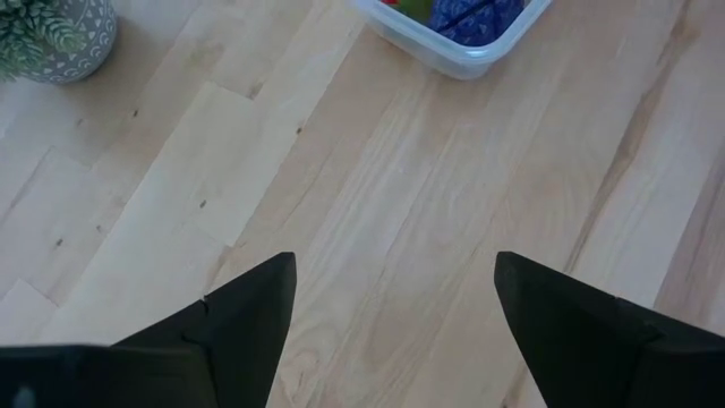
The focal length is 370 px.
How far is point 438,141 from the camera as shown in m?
0.237

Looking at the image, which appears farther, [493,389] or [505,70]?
[505,70]

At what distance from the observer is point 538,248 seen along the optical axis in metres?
0.212

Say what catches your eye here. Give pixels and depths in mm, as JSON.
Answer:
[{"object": "tupperware", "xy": [453, 28], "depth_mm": 202}]

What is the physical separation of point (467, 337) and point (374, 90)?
0.554 feet

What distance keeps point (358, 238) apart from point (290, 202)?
5.2cm

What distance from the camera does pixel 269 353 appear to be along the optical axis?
0.085m

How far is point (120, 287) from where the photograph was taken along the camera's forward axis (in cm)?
25.0

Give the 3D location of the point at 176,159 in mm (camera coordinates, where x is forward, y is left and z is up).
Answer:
(267, 138, 35)

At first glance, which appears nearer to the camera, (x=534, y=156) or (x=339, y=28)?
(x=534, y=156)

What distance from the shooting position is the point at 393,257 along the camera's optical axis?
0.737 feet

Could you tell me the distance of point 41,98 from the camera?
302mm

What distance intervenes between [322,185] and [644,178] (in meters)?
0.193

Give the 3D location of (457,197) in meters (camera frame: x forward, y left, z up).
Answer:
(0.227, -0.057, 0.006)

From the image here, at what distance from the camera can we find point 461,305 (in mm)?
212

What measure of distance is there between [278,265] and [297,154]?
0.547 ft

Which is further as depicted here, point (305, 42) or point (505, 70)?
point (305, 42)

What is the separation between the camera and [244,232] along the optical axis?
0.245 meters
